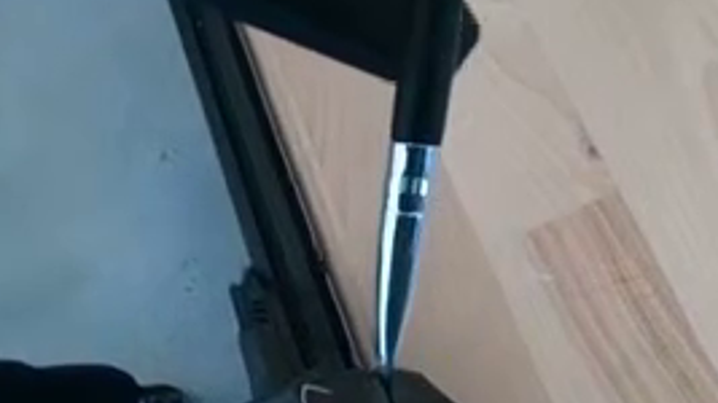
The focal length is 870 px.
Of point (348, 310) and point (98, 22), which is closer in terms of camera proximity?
point (348, 310)

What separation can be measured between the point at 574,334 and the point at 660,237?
40 mm

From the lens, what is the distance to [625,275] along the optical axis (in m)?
0.275

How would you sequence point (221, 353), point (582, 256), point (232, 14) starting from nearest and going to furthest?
point (232, 14)
point (582, 256)
point (221, 353)

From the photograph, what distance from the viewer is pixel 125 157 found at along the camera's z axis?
1.449 metres

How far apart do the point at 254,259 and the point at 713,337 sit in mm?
155

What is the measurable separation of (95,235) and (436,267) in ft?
3.962

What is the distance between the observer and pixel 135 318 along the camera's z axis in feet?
4.364

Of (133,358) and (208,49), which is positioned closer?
(208,49)

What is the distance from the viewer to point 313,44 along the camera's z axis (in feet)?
0.374

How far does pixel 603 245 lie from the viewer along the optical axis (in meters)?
0.280

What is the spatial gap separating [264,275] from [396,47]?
210 mm

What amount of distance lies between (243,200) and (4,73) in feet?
4.742

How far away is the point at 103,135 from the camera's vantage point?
1480 mm

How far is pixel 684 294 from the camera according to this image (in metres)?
0.267

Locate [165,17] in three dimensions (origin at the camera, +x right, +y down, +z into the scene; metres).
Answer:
(-0.338, -0.317, 1.523)

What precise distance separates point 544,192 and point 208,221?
109.9 centimetres

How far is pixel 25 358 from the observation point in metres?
1.366

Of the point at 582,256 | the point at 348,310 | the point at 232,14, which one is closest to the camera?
the point at 232,14

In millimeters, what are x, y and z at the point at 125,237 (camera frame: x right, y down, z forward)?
(-379, 59, 1390)

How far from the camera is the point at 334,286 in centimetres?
30.9

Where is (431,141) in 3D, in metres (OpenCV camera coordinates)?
(0.008, -0.007, 0.101)

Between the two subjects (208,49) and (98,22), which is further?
(98,22)
